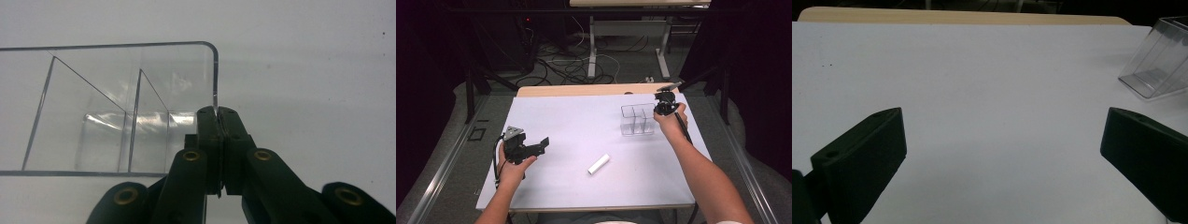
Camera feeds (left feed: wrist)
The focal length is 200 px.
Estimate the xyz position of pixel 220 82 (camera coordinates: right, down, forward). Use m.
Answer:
(0.022, -0.029, 0.200)

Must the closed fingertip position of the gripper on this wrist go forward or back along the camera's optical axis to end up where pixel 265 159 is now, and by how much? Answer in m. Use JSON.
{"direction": "back", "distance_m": 0.043}

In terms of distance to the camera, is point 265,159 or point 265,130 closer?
point 265,159

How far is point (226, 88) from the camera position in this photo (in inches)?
7.84

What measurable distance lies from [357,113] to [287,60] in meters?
0.081

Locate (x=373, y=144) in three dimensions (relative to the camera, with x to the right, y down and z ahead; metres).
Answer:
(0.157, 0.029, 0.181)

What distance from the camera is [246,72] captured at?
0.663 feet

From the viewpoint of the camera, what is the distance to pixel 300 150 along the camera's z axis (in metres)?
0.182

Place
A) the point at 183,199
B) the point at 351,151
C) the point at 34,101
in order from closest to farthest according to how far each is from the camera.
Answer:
the point at 183,199 → the point at 351,151 → the point at 34,101

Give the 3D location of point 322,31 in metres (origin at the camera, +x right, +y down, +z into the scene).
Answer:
(0.130, -0.083, 0.209)

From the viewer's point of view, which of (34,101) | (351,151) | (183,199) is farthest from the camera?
(34,101)

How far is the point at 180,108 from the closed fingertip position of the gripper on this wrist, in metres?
0.077

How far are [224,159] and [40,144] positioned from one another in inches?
7.77

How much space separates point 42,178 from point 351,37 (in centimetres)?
33.1

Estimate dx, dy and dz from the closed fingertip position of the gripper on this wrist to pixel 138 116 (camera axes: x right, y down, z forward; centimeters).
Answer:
(-6.3, -0.2, 7.4)

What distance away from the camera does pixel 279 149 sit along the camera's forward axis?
0.184 meters

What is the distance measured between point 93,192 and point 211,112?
0.147 m

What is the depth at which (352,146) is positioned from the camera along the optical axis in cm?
18.1

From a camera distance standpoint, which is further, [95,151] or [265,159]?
[95,151]

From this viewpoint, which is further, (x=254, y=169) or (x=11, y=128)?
(x=11, y=128)

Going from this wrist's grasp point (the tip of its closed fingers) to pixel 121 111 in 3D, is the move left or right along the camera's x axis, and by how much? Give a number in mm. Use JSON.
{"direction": "left", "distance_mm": 79}

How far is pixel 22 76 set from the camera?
21.1 centimetres

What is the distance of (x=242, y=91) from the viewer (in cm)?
19.7

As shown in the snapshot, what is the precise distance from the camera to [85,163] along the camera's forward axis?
0.607 feet

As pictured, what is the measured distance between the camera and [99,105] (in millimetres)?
188

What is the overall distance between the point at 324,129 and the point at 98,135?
21.0 cm

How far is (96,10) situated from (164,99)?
14.0cm
